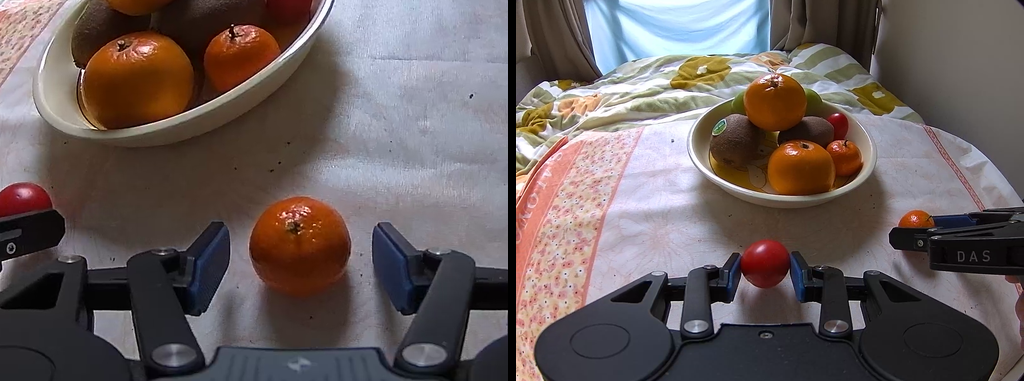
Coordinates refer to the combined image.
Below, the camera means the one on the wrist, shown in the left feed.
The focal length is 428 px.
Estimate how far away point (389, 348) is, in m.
0.139
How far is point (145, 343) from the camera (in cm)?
6.1
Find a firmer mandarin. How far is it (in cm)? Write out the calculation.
Position in the image: (300, 245)
Endpoints: (252, 262), (347, 230)
Apparent size = sqrt((347 - 252)**2 + (262 - 230)**2) = 100 px
Physical size ~ 3.2 cm
Depth = focal length * physical size / apparent size = 428 * 3.2 / 100 = 13.7 cm
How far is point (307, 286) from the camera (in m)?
0.129
